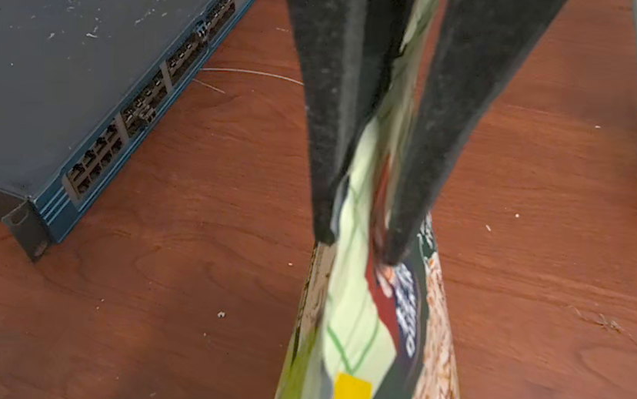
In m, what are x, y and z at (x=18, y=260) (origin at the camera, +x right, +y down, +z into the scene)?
(-0.213, 0.041, 0.359)

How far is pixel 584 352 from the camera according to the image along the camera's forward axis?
31.8 cm

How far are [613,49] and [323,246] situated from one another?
0.501m

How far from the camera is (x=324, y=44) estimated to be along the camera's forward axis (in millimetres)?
109

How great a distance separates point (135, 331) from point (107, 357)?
0.022 m

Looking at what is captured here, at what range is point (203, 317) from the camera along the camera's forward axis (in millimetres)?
329

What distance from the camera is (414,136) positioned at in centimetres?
11.2

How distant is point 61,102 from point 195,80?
0.405ft

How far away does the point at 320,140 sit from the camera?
117 millimetres

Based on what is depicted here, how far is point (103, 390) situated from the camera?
0.301 metres

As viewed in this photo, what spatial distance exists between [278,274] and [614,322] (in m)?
0.216

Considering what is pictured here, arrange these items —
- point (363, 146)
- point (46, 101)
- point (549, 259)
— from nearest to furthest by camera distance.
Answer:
point (363, 146), point (549, 259), point (46, 101)

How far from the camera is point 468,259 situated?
35.9 centimetres

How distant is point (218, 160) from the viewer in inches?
16.41

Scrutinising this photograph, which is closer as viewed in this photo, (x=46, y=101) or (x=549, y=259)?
(x=549, y=259)

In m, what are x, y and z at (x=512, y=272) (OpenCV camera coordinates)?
(0.131, 0.047, 0.353)

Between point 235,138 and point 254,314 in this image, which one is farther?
point 235,138

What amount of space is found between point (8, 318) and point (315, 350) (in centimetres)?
31.0

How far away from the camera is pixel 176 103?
1.509 ft

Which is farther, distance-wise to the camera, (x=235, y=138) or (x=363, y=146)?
(x=235, y=138)

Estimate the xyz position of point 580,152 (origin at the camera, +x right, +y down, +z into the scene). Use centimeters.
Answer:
(20.9, -3.4, 42.2)

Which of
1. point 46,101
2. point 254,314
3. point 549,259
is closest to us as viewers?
point 254,314

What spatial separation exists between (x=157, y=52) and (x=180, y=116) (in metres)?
0.053
